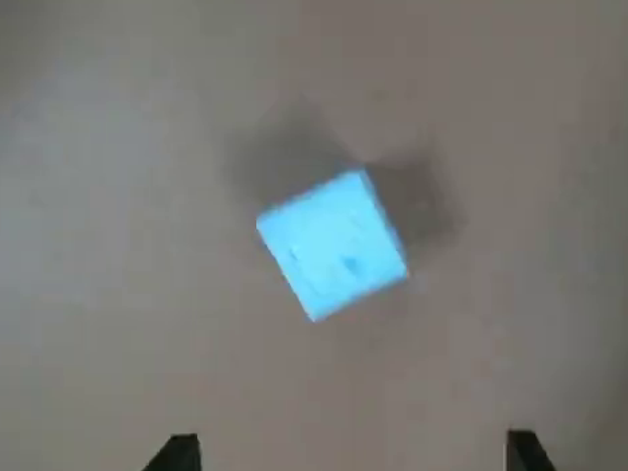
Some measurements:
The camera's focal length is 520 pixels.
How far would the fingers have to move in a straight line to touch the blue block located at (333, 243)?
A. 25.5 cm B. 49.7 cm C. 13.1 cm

C.

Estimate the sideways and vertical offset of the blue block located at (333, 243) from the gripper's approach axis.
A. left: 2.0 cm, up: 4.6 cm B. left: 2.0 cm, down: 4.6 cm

A.

